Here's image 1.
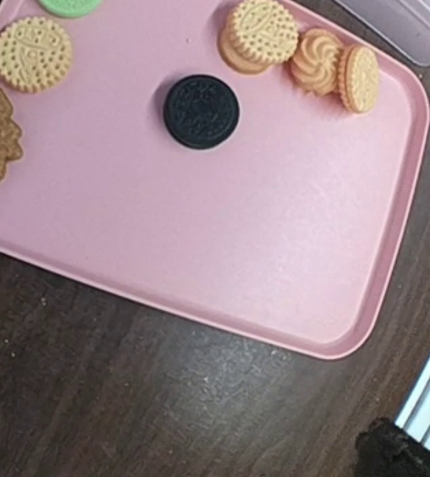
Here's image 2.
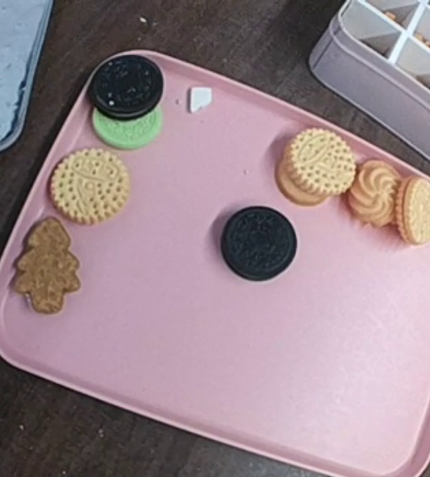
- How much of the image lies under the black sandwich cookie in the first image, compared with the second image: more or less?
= more
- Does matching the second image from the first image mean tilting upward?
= yes
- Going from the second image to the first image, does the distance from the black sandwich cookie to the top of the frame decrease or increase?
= decrease
